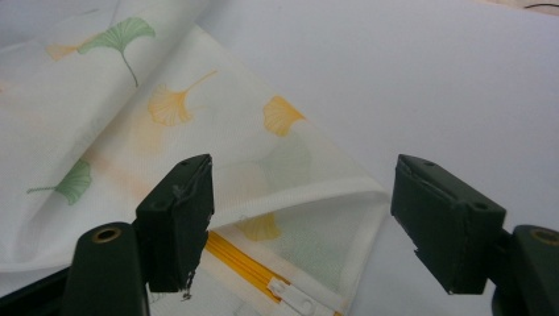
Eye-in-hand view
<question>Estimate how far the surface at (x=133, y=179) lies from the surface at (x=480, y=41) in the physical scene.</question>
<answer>35.2 cm</answer>
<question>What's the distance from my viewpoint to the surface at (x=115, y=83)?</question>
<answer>20.1 cm</answer>
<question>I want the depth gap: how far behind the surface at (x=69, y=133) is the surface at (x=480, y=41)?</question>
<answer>10.3 cm</answer>
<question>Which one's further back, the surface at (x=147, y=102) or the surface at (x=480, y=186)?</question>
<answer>the surface at (x=147, y=102)</answer>
